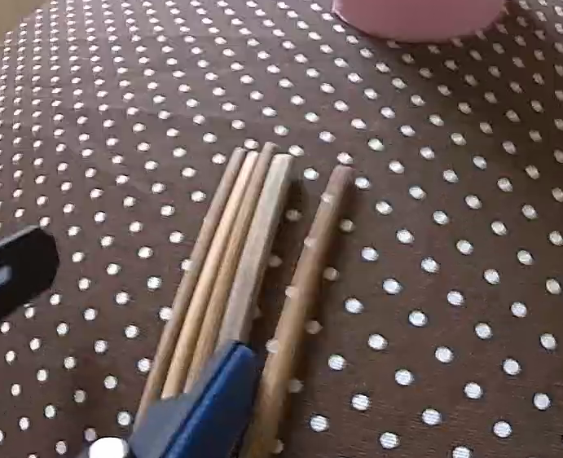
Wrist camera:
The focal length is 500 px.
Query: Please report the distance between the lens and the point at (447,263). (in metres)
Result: 0.134 m
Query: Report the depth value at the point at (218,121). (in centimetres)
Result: 18.8 cm
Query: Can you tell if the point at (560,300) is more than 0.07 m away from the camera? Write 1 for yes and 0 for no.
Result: 1
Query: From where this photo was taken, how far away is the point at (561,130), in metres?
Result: 0.153 m
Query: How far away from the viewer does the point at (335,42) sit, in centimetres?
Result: 20.4 cm
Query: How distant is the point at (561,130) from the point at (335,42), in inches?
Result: 4.0 in
